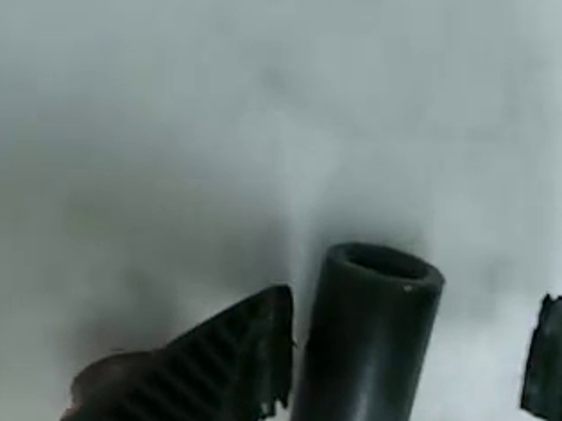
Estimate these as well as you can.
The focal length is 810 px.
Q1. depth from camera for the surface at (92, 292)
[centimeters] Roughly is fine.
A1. 14 cm.

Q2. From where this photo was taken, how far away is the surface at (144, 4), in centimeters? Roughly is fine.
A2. 12 cm.

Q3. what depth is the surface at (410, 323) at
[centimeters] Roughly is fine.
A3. 12 cm.

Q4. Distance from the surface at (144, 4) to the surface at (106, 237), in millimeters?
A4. 38 mm.

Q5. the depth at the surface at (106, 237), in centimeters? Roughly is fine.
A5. 13 cm.

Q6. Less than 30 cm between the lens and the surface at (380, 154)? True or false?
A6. True.

